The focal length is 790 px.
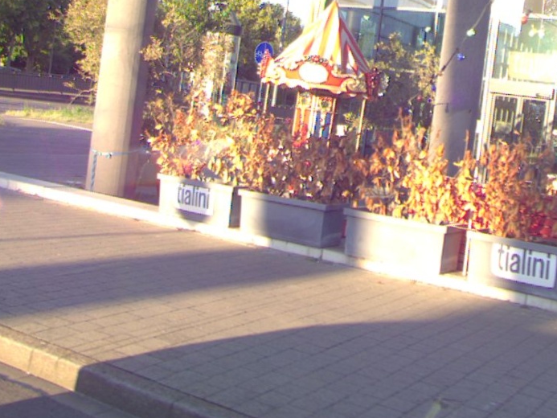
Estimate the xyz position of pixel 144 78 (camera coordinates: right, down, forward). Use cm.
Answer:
(-169, -161, 1023)

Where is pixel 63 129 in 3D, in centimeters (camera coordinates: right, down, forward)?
(-568, -206, 2174)

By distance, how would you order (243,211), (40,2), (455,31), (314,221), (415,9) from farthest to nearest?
(40,2)
(415,9)
(455,31)
(243,211)
(314,221)

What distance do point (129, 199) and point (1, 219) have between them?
2.49m

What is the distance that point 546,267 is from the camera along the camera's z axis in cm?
621

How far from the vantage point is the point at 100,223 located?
843 cm

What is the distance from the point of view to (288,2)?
57052 millimetres

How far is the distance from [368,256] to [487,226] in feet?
3.65

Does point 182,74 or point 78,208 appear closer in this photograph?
point 78,208

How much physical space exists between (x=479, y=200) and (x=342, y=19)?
14.1 ft

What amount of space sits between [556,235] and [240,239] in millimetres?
3158

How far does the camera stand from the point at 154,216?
881cm

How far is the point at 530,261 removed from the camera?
6.30 meters

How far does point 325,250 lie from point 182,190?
6.00 feet

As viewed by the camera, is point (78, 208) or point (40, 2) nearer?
point (78, 208)

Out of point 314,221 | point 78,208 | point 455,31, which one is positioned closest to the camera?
point 314,221

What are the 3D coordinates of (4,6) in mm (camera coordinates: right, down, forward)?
(-17736, -12739, 52694)

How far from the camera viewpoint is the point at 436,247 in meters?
6.79

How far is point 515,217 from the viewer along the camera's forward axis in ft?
21.0

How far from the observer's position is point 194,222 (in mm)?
8514

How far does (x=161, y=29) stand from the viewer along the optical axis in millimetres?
10532

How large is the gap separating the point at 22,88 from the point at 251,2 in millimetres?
18200

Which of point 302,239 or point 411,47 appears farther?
point 411,47
